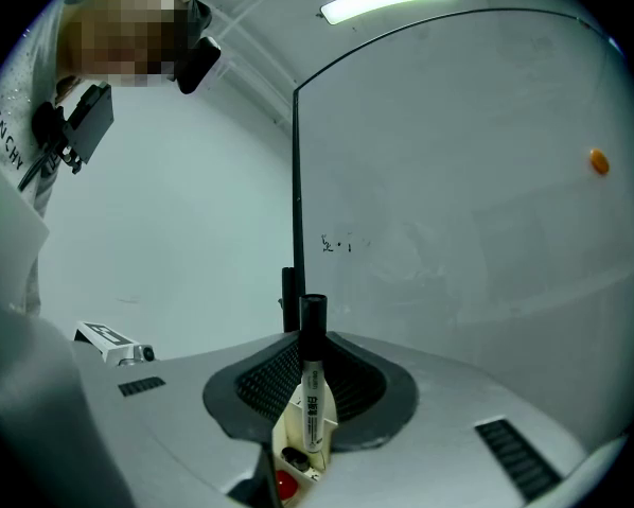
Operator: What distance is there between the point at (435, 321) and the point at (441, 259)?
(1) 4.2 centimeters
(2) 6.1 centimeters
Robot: (2)
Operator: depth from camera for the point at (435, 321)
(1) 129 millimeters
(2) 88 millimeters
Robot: (1)
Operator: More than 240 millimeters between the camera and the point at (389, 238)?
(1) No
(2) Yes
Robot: (1)
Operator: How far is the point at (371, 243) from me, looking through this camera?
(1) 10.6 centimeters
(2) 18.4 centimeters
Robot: (2)
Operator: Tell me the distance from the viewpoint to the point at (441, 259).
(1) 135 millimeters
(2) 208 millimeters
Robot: (1)
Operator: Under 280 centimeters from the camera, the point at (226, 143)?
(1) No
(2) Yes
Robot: (2)
